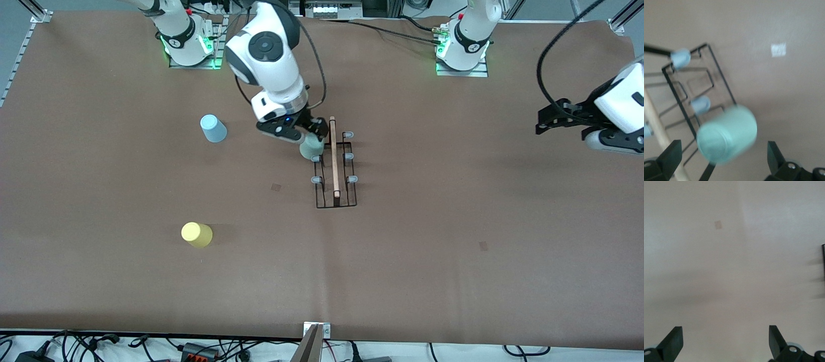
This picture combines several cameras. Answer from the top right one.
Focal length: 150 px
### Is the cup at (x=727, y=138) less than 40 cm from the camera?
yep

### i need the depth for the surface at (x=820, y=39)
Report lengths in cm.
The surface at (x=820, y=39) sits about 28.9 cm away.

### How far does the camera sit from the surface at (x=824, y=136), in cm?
Maybe 31.2 cm.

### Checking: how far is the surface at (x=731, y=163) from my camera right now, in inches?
It's about 14.2 in away.

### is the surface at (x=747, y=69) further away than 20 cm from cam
yep

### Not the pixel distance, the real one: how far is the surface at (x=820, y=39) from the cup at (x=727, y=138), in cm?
Best guess: 26.6 cm.

